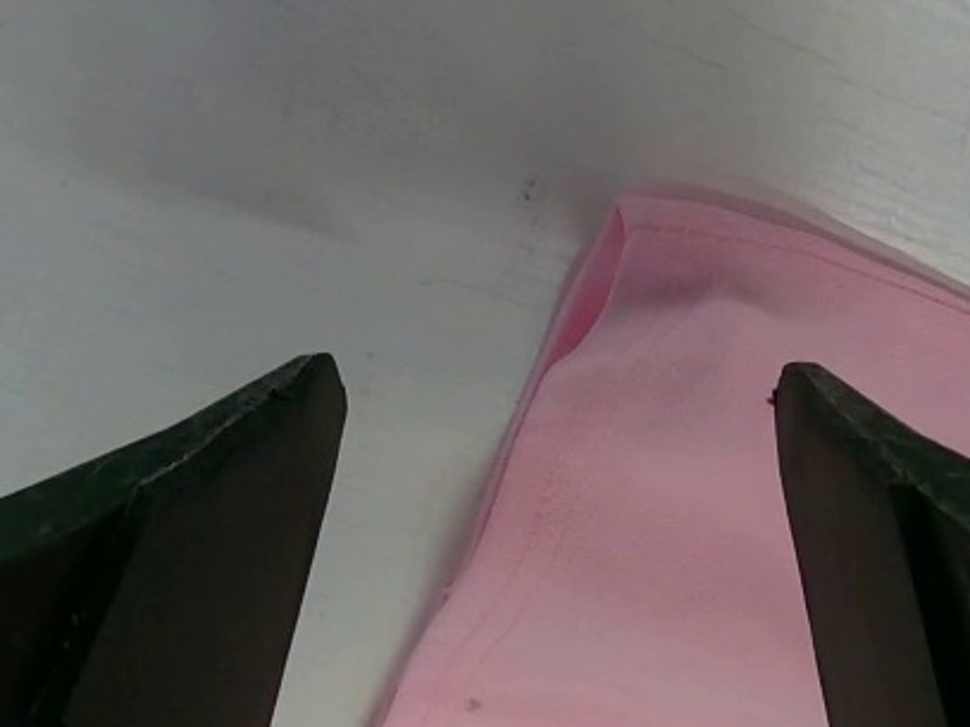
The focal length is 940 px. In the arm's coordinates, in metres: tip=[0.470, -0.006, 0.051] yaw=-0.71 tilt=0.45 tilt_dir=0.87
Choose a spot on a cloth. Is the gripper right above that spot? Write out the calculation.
Cloth: pixel (608, 682)
Going straight down, the gripper lands at: (561, 294)
Offset right in the picture ≈ 0.010 m
Offset up in the picture ≈ -0.106 m
Picture right, in the arm's axes = (cos(yaw), sin(yaw)) = (cos(-0.71), sin(-0.71)) = (0.758, -0.652)
Picture up, in the arm's axes = (-sin(yaw), cos(yaw)) = (0.652, 0.758)
Move = offset right · picture right + offset up · picture up = 0.010 · (0.758, -0.652) + (-0.106) · (0.652, 0.758) = (-0.062, -0.087) m
New position = tip + move = (0.470, -0.006) + (-0.062, -0.087) = (0.408, -0.093) m
Distance to move = √((-0.062)² + (-0.087)²) = 0.107 m
Lined up (within 0.02 m)? 0.107 ≥ 0.02, so no
